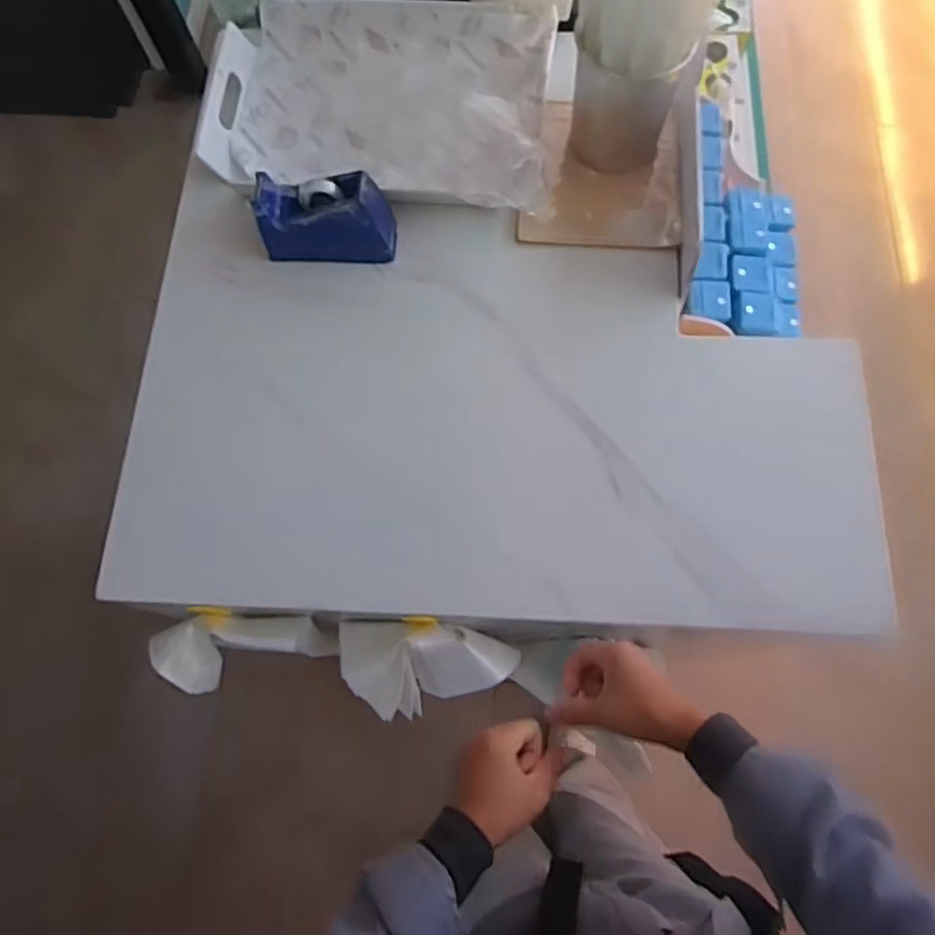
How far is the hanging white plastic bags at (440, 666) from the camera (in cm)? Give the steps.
Opposite edges: (339, 661), (520, 661)
Real size ≈ 18.9 cm
Apparent size = 520 − 339 = 181 px
Focal length ≈ 670 px
Depth = focal length × real size ÷ apparent size = 670 × 18.9 ÷ 181 = 70.0 cm
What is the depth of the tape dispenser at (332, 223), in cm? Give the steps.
Opposite edges: (254, 217), (395, 217)
Real size ≈ 14.9 cm
Apparent size = 395 − 254 = 141 px
Depth = focal length × real size ÷ apparent size = 670 × 14.9 ÷ 141 = 70.8 cm
